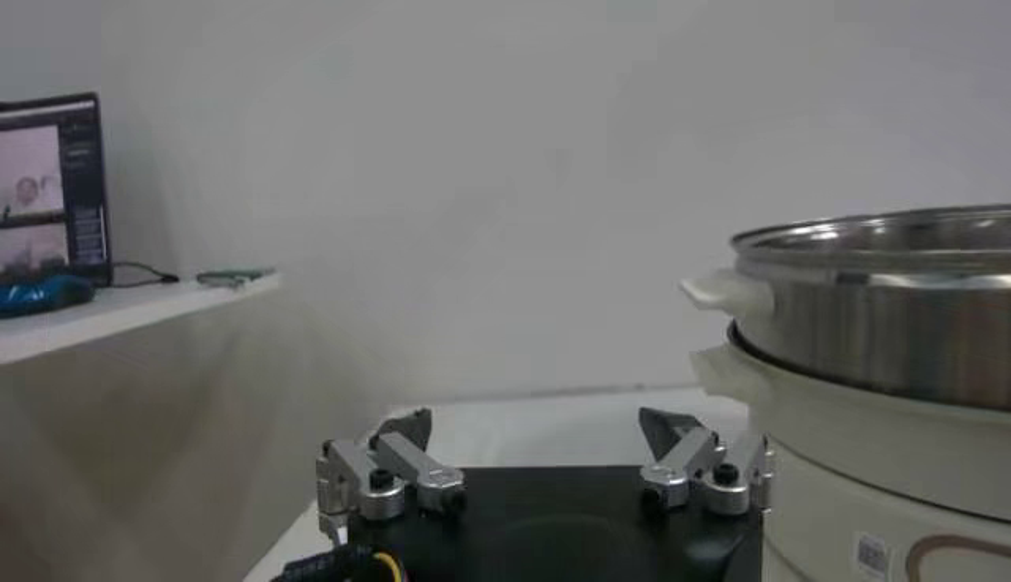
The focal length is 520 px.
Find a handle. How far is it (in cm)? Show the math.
Pixel: (724, 290)
Edges: (684, 293), (771, 293)
Span in pixels = 771 - 684 = 87 px
Physical span: about 5.3 cm
Distance = focal length * physical span / span in pixels = 520 * 5.3 / 87 = 31.7 cm
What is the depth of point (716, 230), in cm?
66.2
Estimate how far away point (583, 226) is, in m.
0.682
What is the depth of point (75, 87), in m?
0.735
